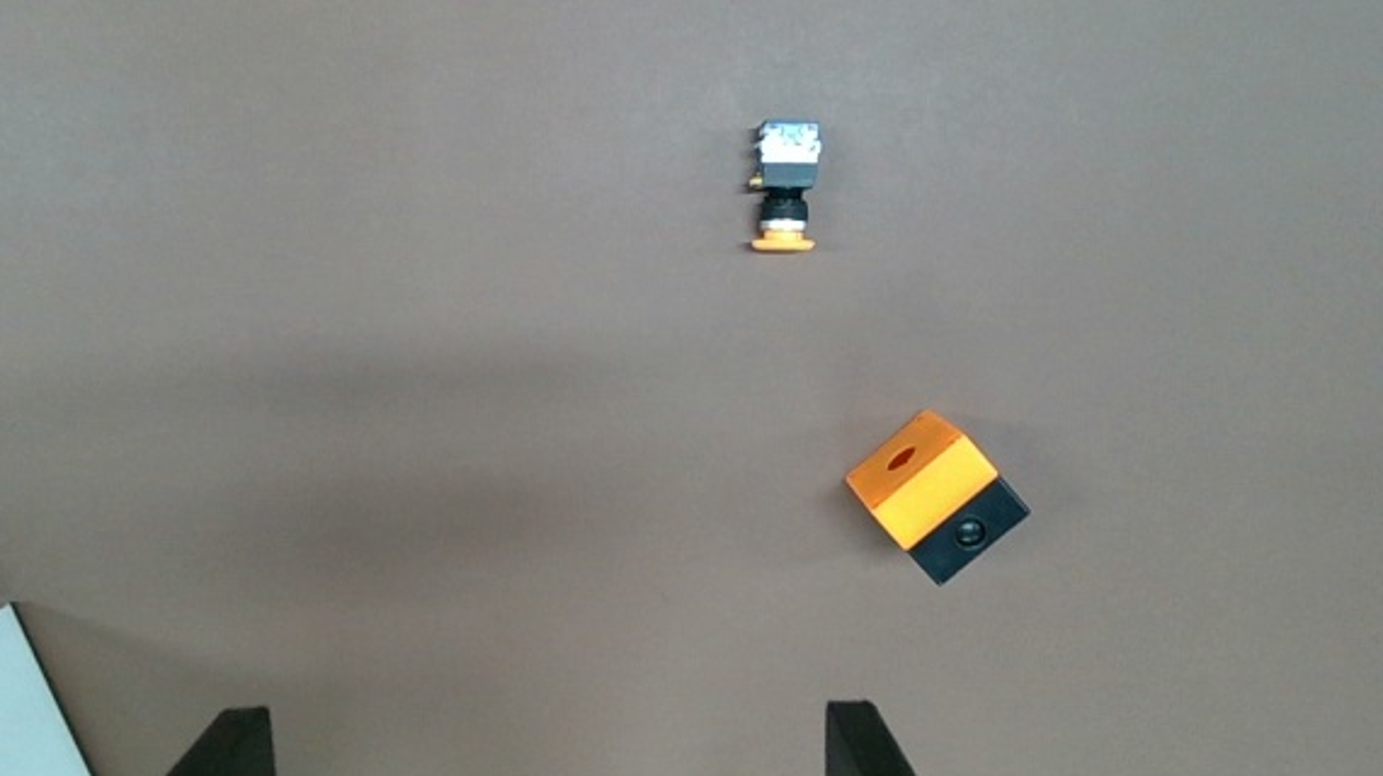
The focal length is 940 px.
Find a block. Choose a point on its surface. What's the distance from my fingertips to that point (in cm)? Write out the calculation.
Where the fingertips would meet: at (550, 721), depth ≈ 16.4 cm
Block: at (932, 491), depth ≈ 55.1 cm
Forward = object depth - fingertip depth = 55.1 - 16.4 = 38.7 cm
Right of the fingertips ≈ 19.9 cm
Down from the fingertips ≈ 0.6 cm
Distance = √(forward² + right² + down²) = √(38.7² + 19.9² + 0.6²) = 43.5 cm
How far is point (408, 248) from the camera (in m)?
0.608
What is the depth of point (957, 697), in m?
0.656
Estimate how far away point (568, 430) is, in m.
0.628
